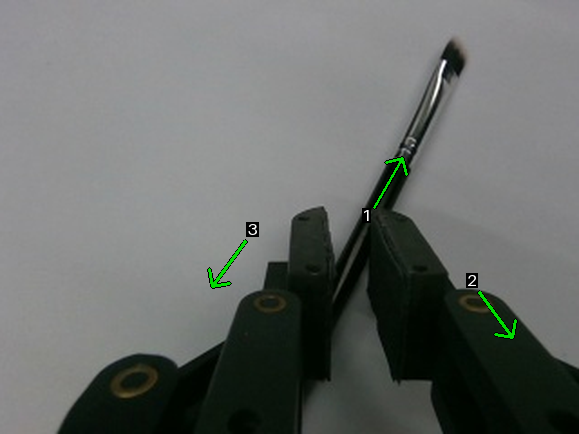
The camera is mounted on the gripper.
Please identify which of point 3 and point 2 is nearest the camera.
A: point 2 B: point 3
A
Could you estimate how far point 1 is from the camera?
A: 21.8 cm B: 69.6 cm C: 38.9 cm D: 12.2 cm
D
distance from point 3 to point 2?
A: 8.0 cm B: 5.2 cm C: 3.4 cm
A
